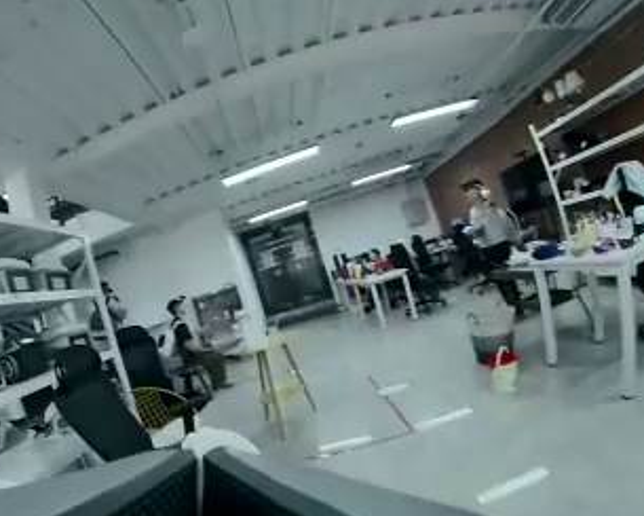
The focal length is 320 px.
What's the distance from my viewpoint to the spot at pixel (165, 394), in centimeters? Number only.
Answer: 182.4
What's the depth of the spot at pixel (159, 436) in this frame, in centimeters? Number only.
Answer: 147.5
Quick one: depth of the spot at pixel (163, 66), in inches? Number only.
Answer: 80.6
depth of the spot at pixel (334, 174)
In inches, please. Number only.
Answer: 227.4
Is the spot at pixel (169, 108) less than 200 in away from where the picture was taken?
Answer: Yes
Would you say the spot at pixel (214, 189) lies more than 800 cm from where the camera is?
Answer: No
